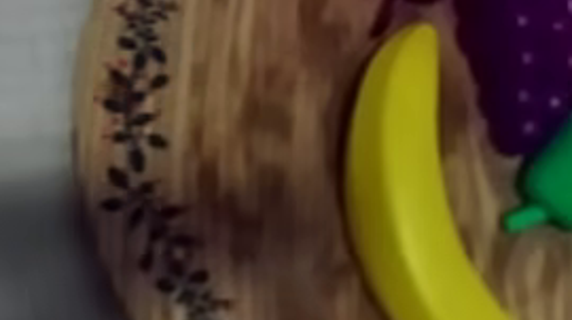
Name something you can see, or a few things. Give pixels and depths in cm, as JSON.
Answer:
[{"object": "banana", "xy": [420, 217], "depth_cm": 27.2}]

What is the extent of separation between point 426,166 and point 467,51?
0.072m

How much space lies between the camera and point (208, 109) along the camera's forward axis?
0.295 meters

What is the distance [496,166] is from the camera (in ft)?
1.057

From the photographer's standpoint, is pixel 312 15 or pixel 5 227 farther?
pixel 312 15

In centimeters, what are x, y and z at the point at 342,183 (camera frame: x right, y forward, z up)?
(2.1, 30.4, -0.9)

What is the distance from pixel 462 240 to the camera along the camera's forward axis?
311mm

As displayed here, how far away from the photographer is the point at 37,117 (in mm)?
287

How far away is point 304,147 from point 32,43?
4.25 inches

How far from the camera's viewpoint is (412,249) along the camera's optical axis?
0.885 ft

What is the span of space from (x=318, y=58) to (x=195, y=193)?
74mm

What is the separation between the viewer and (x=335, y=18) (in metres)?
0.322

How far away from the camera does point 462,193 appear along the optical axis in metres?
0.316

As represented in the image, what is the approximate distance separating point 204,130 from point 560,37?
13.8cm

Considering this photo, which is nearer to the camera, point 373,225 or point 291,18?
point 373,225

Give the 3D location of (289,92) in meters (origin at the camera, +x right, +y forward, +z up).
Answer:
(0.001, 0.309, 0.025)

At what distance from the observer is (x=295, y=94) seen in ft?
1.015
